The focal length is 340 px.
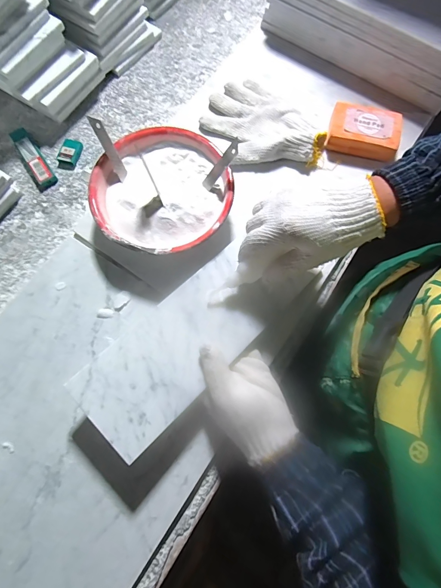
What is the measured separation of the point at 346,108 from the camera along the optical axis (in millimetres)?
451

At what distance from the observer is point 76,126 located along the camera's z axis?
496 mm

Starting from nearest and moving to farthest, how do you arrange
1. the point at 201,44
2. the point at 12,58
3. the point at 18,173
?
1. the point at 12,58
2. the point at 18,173
3. the point at 201,44

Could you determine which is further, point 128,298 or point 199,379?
point 128,298

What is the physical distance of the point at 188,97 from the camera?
503mm

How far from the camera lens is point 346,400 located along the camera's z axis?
343 millimetres

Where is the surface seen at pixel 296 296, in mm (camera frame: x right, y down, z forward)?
(94, 3, 407)

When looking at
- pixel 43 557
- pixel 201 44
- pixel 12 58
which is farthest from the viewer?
pixel 201 44

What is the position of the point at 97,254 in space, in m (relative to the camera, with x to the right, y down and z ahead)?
(-0.155, -0.050, 0.434)

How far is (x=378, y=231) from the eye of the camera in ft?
1.010

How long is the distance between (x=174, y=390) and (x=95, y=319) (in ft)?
0.461

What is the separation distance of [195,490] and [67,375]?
0.193m

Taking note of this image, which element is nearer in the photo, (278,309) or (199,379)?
(199,379)

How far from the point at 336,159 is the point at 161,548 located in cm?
51.7

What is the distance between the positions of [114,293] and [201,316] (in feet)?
0.399

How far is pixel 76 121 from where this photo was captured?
498 millimetres

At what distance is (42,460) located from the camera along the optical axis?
37.4 cm

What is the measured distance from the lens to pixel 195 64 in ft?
1.699

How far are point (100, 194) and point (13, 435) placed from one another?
0.950ft

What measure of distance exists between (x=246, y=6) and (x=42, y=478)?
28.82 inches

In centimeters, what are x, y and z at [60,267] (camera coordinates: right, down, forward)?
(-20.1, -3.4, 43.1)

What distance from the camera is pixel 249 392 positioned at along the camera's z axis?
338 millimetres

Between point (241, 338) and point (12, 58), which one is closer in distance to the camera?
point (241, 338)
